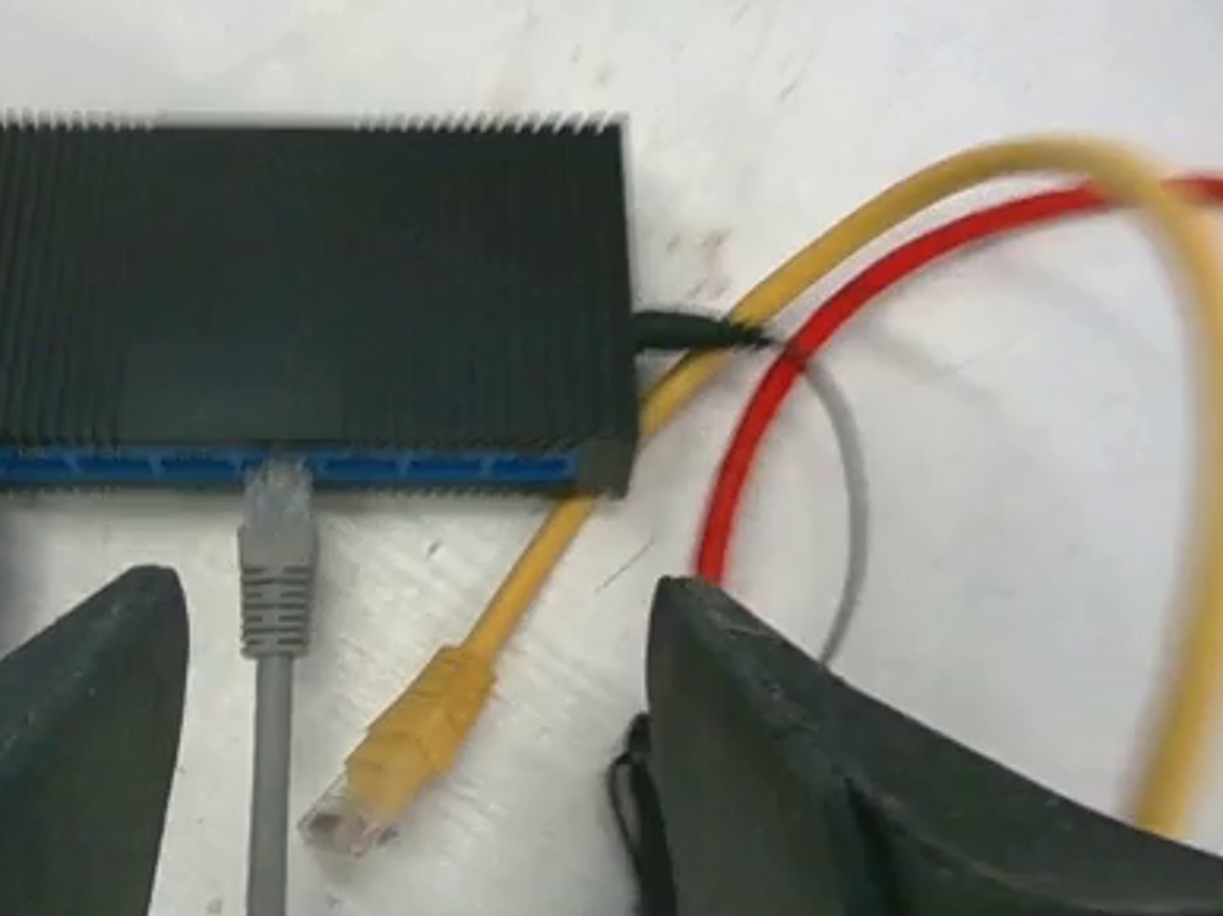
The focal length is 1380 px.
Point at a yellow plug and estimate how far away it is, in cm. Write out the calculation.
Position in the image: (409, 750)
Edges: (335, 850), (479, 650)
Apparent size = sqrt((479 - 335)**2 + (850 - 650)**2) = 246 px
Real size ~ 4.1 cm
Depth = focal length * real size / apparent size = 1380 * 4.1 / 246 = 23.0 cm
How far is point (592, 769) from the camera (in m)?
0.242
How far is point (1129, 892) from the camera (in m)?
0.063
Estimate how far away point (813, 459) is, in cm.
25.8
